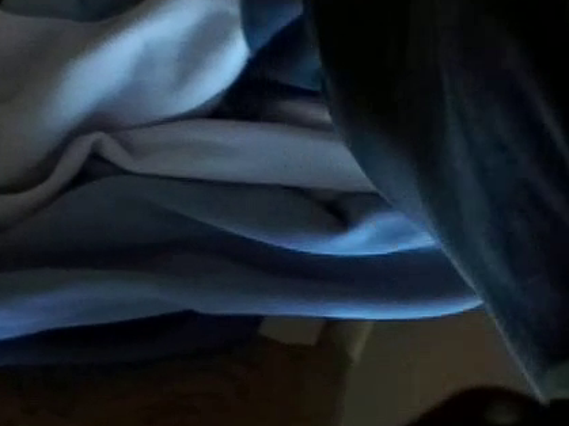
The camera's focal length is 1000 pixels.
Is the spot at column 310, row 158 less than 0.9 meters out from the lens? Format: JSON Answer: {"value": true}
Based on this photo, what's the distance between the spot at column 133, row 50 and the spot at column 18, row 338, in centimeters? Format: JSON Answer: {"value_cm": 19.2}
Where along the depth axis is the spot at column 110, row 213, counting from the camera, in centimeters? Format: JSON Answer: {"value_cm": 61.3}
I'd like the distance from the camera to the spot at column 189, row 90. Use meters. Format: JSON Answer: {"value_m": 0.597}
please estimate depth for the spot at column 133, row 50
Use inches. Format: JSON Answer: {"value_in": 23.5}
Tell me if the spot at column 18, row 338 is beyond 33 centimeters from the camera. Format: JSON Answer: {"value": true}
